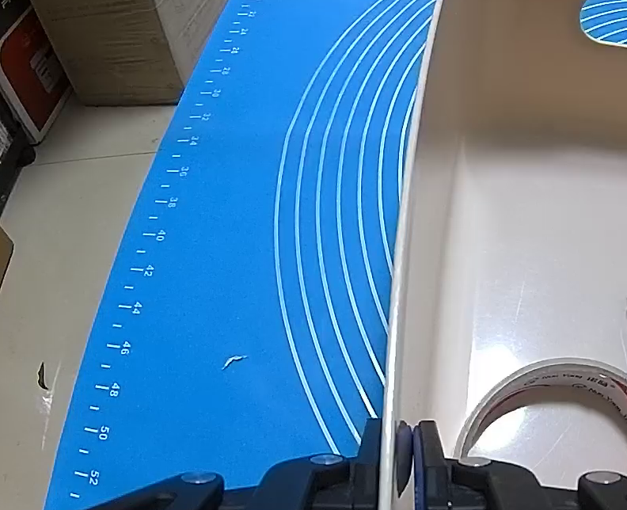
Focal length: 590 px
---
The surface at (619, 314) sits 23 cm from the camera.
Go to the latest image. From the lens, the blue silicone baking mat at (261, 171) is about 29 cm away.
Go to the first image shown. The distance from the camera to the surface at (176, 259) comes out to 27 cm.
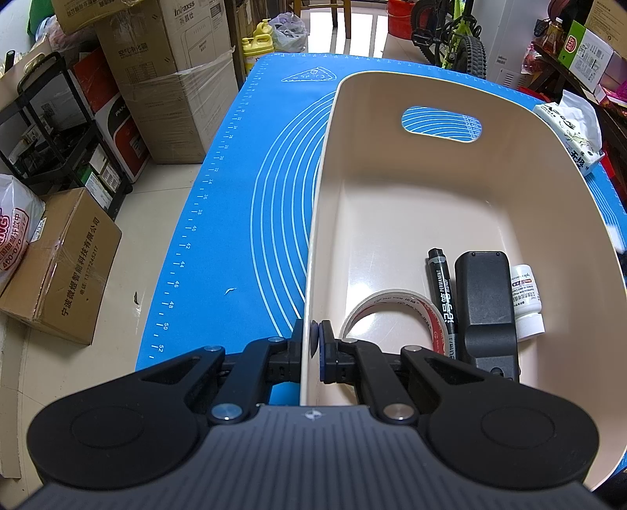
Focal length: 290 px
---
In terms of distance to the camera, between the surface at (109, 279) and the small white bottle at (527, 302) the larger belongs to the surface at (109, 279).
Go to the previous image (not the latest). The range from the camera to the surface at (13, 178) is 96 cm.
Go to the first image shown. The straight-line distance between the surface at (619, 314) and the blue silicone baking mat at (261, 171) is 18 cm.
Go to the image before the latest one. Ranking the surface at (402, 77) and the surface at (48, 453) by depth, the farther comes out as the surface at (48, 453).
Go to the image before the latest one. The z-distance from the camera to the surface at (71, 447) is 23 cm.
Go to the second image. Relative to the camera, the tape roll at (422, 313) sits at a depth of 21 cm.
